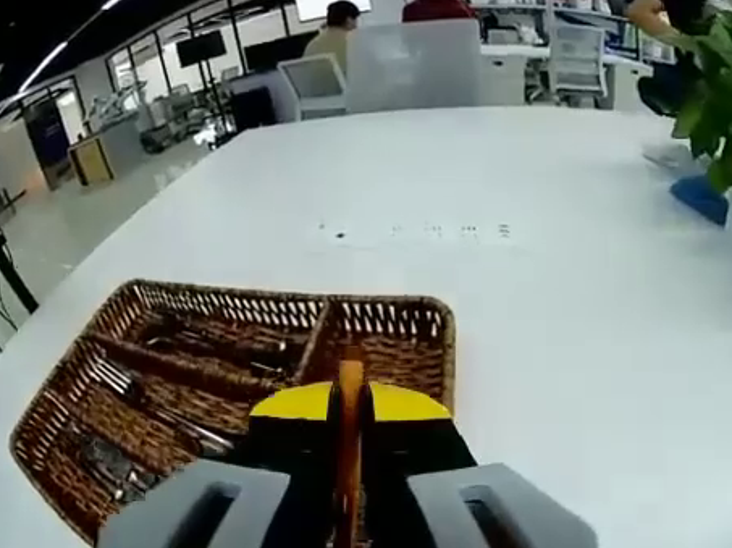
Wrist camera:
- I'd like the distance from the camera to point <579, 231>. Reply in plain English.
- The camera is 36.1cm from point <579, 231>.
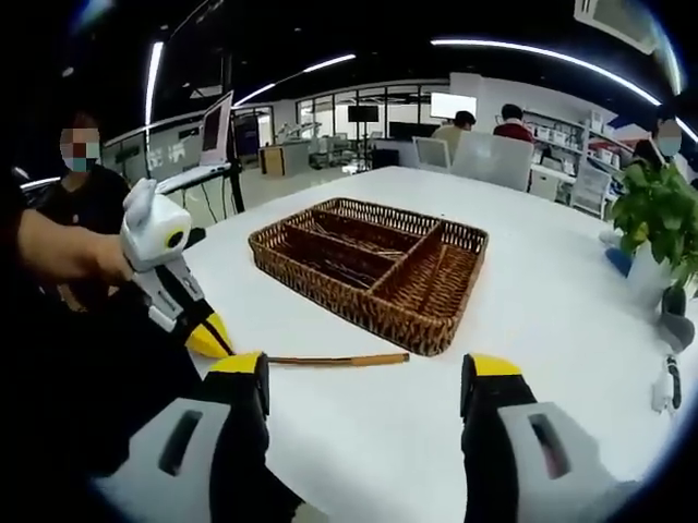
- I'd like the distance from the camera to point <488, 100>. Reply in plain English.
- The camera is 345.9cm from point <488, 100>.
